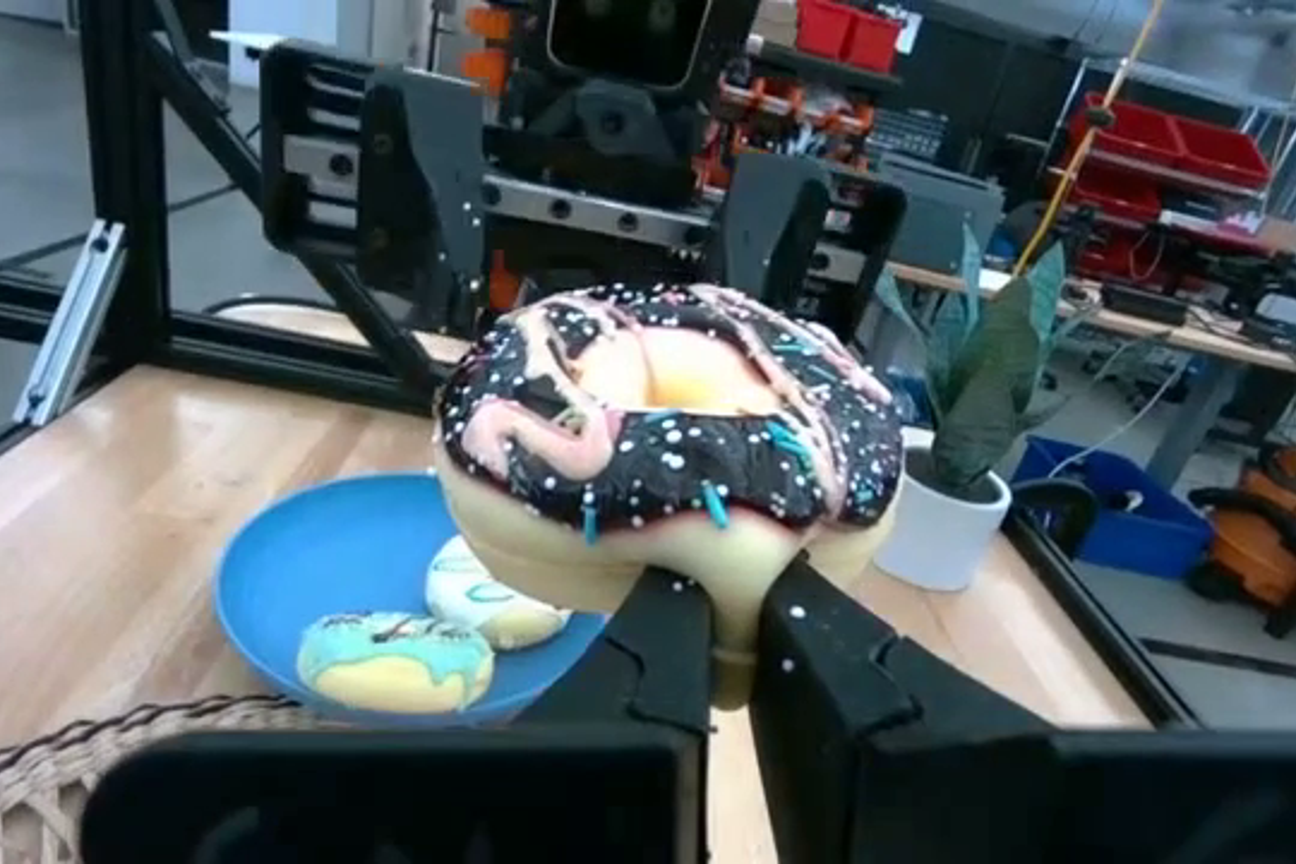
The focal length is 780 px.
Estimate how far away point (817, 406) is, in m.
0.11
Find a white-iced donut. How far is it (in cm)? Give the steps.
Position in the image: (469, 601)
Edge pixels: (431, 564), (541, 642)
Apparent size = √((541 − 431)² + (642 − 564)²) = 135 px
Physical size ≈ 7.1 cm
Depth = focal length × physical size / apparent size = 780 × 7.1 / 135 = 41.0 cm
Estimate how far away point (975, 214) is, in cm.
209.8
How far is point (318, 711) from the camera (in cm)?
33.9
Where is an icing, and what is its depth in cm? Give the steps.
Position in the image: (358, 637)
Edge pixels: (303, 647), (490, 650)
Apparent size = √((490 − 303)² + (650 − 647)²) = 187 px
Physical size ≈ 7.5 cm
Depth = focal length × physical size / apparent size = 780 × 7.5 / 187 = 31.3 cm
